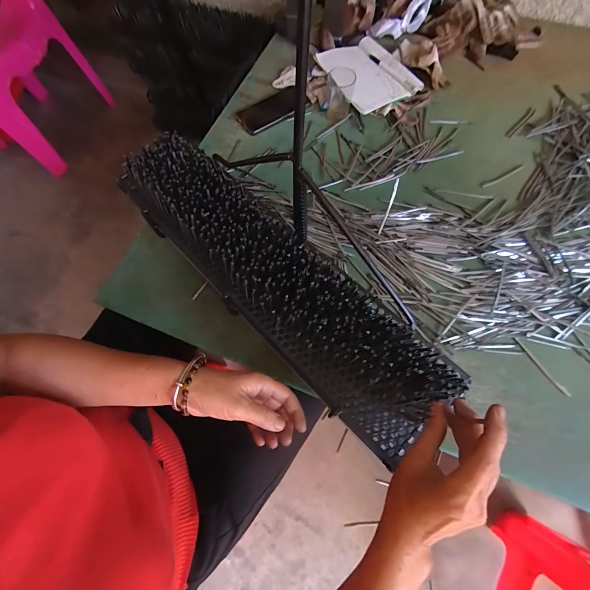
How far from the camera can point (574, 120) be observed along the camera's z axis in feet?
1.988

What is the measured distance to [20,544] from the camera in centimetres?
19.0

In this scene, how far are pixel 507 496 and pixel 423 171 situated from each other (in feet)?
3.392

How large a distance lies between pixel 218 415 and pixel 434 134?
677 mm

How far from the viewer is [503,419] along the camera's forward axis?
0.745 feet

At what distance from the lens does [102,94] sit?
6.030 feet

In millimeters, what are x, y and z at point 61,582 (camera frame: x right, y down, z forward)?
(-157, 193, 195)

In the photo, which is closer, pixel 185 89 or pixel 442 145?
pixel 442 145

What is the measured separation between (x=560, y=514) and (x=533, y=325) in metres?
0.832

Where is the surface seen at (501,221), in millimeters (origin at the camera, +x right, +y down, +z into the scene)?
(379, -136, 536)

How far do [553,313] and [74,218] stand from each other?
70.11 inches

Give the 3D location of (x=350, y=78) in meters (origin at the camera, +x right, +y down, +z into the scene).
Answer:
(0.111, -0.433, 0.583)

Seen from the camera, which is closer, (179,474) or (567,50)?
(179,474)

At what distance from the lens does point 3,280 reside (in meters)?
1.263

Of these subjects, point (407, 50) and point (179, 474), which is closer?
point (179, 474)

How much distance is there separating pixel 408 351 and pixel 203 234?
307mm

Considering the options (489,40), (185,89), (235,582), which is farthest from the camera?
(185,89)

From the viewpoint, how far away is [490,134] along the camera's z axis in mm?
616

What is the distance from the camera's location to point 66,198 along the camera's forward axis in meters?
1.452

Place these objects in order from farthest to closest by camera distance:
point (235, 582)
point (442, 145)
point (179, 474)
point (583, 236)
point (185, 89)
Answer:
point (185, 89) → point (235, 582) → point (442, 145) → point (583, 236) → point (179, 474)

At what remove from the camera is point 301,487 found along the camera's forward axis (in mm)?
911

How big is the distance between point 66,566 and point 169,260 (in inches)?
16.72

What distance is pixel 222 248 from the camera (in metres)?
0.390
